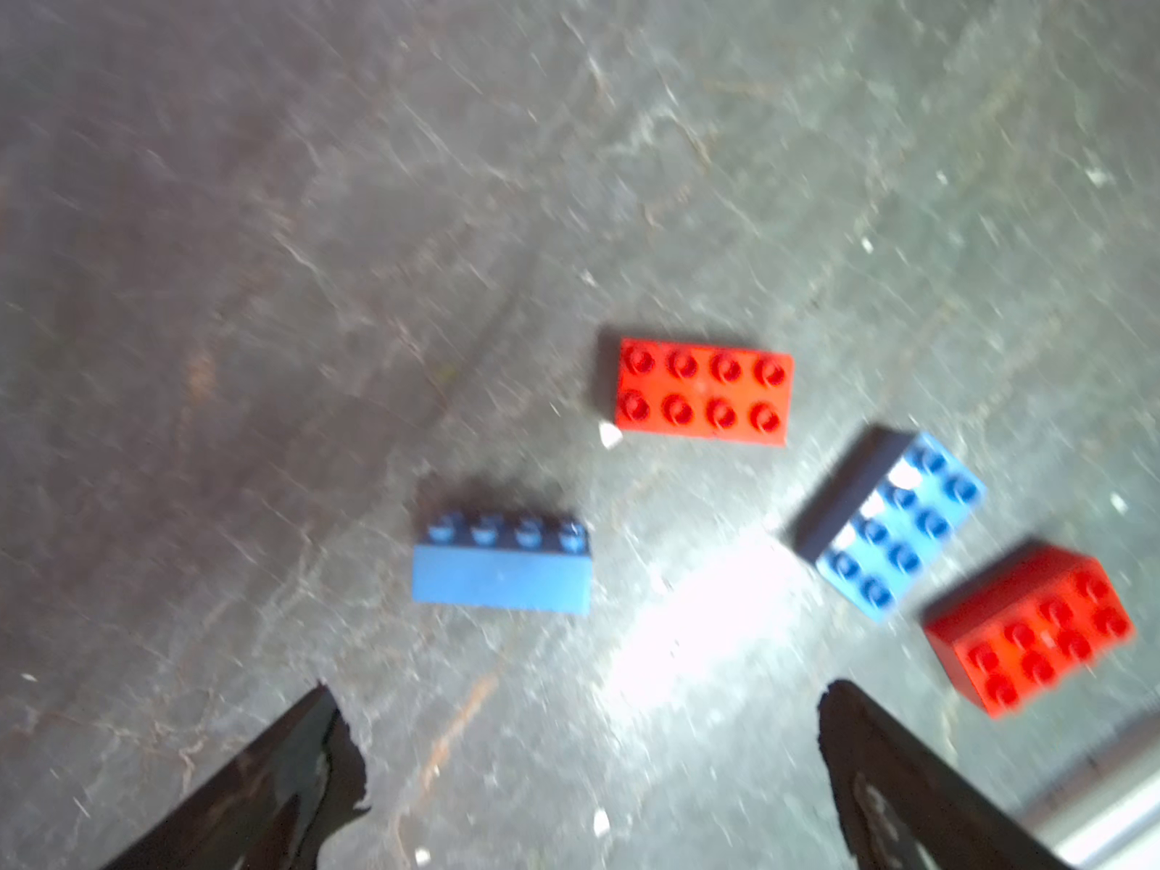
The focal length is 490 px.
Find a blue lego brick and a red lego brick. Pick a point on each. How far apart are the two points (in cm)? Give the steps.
Blue lego brick: at (913, 494), depth ≈ 18.4 cm
Red lego brick: at (695, 391), depth ≈ 18.3 cm
Gap across the image ≈ 9.0 cm
Depth gap = 18.4 - 18.3 = 0.1 cm
Total distance = √(gap across the image² + depth gap²) = √(9.0² + 0.1²) = 9.0 cm
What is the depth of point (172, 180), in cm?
19.4
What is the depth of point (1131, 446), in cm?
20.4
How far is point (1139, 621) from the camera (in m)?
0.21
